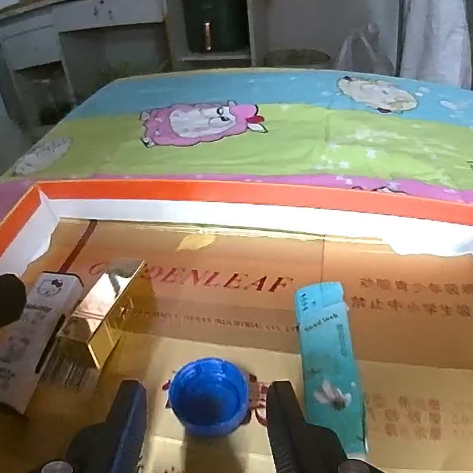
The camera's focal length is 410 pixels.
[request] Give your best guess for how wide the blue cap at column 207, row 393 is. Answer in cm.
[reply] Measured across, the blue cap at column 207, row 393 comes to 3.1 centimeters.
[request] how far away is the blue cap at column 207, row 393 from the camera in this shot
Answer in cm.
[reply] The z-distance from the camera to the blue cap at column 207, row 393 is 15.5 centimeters.
